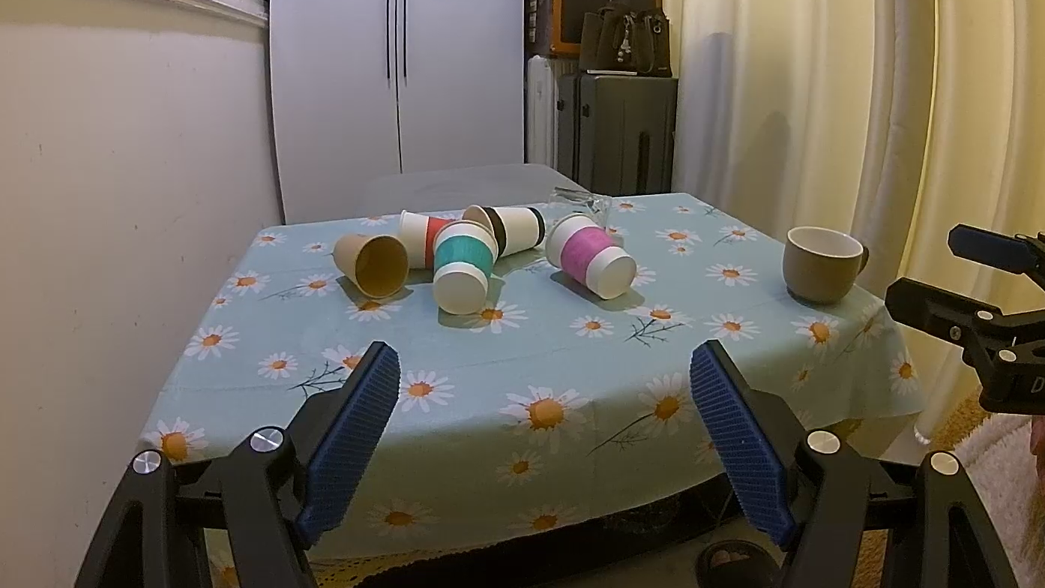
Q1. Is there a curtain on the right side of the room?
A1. Yes, a pale curtain.

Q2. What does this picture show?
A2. Several paper cups lie on their sides on a table with a flowery cloth, with a mug standing to the right and black and blue gripper fingers in the foreground.

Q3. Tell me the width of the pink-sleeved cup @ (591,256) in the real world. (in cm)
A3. 6.3

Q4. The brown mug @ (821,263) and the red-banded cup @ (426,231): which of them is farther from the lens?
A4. red-banded cup

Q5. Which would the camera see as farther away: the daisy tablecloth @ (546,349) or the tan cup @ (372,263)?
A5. tan cup

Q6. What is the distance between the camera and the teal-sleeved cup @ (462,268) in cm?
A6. 44.3

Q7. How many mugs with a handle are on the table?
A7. There is one mug with a handle.

